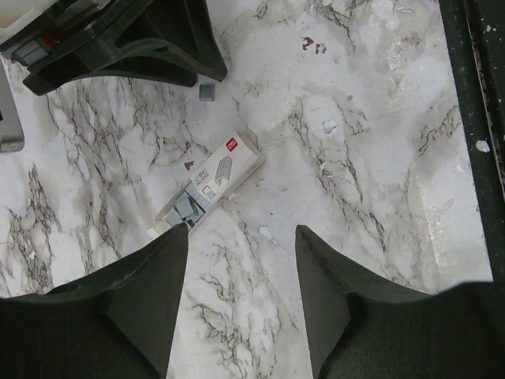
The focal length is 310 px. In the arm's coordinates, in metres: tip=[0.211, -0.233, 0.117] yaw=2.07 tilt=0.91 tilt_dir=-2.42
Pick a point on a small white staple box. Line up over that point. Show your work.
Small white staple box: pixel (237, 158)
Going straight down, the gripper lands at: (282, 217)
Gap right in the picture ~ -0.029 m
Gap up in the picture ~ 0.045 m
Picture right, in the arm's axes = (cos(yaw), sin(yaw)) = (cos(2.07), sin(2.07)) = (-0.479, 0.878)
Picture up, in the arm's axes = (-sin(yaw), cos(yaw)) = (-0.878, -0.479)
Move = gap right * picture right + gap up * picture up = -0.029 * (-0.479, 0.878) + 0.045 * (-0.878, -0.479) = (-0.026, -0.047) m
New position = tip + move = (0.211, -0.233) + (-0.026, -0.047) = (0.185, -0.280) m
Length of the move = sqrt((-0.026)**2 + (-0.047)**2) = 0.054 m
Lined up before moving (within 0.02 m)? 0.054 >= 0.02, so no
